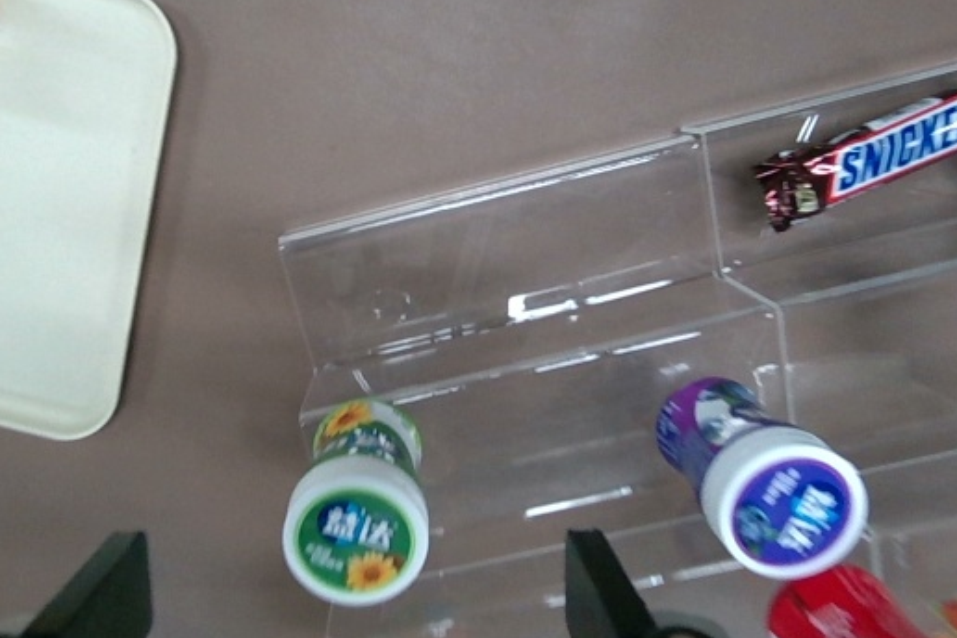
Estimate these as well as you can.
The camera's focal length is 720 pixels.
**After rotating the image 180 degrees, does the green gum located at (357, 523) appear to the left of the purple-lidded bottle located at (781, 501)?
a. yes
b. no**
b

**Exchanging the green gum located at (357, 523) with the purple-lidded bottle located at (781, 501), does the green gum located at (357, 523) travel toward the image's right or left side?
a. left
b. right**
b

